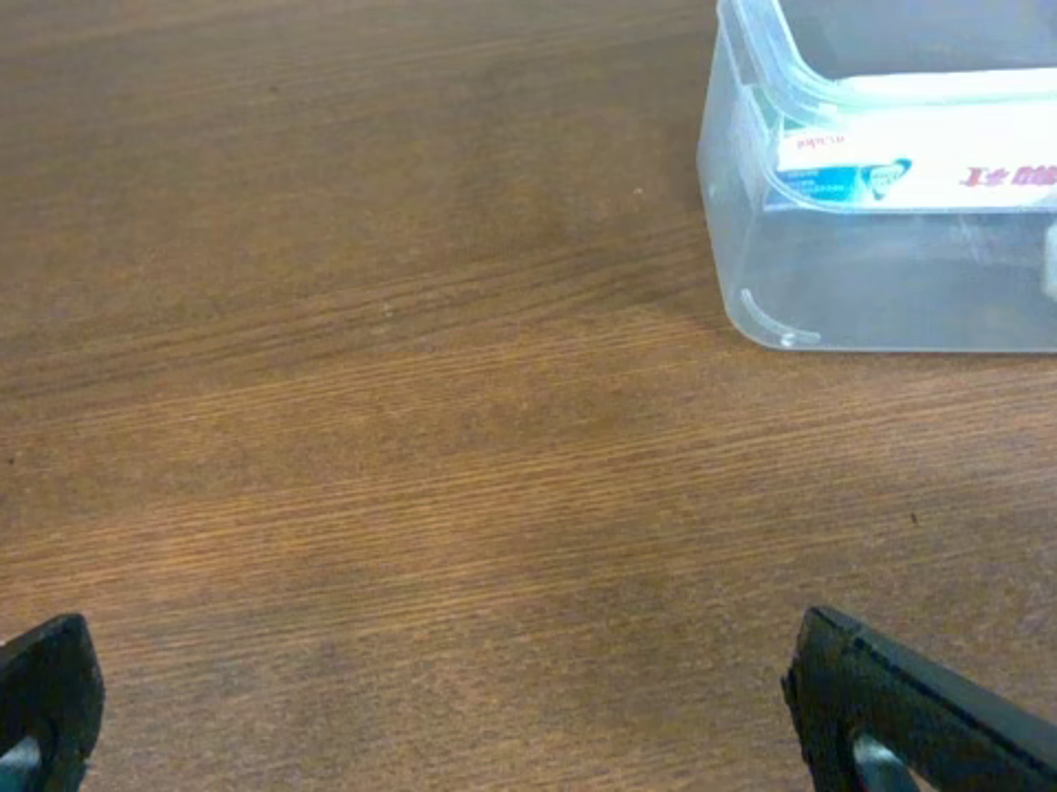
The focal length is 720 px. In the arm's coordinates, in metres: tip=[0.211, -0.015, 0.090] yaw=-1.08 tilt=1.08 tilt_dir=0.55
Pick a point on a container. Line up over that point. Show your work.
Container: at (925, 141)
Where the gripper would land: (486, 770)
Gap right in the image: about 0.157 m
Gap up in the image: about 0.188 m
Image right, in the arm's axes = (cos(yaw), sin(yaw)) = (cos(-1.08), sin(-1.08)) = (0.471, -0.882)
Image up, in the arm's axes = (-sin(yaw), cos(yaw)) = (0.882, 0.471)
Move = gap right * image right + gap up * image up = 0.157 * (0.471, -0.882) + 0.188 * (0.882, 0.471) = (0.240, -0.050) m
Target = tip + move = (0.211, -0.015) + (0.240, -0.050) = (0.451, -0.065) m
Length of the move = sqrt(0.240^2 + (-0.050)^2) = 0.245 m
Already lined up (within 0.02 m)? 0.245 >= 0.02, so no
